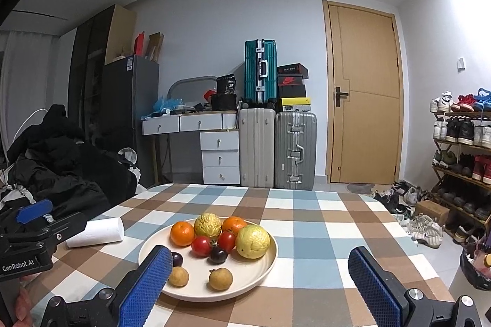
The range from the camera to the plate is 28 centimeters.
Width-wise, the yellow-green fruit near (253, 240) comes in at 5 centimeters.
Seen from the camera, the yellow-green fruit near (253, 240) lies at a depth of 30 centimeters.
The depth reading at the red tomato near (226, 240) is 32 centimeters.
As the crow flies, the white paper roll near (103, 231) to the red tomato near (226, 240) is 24 centimeters.
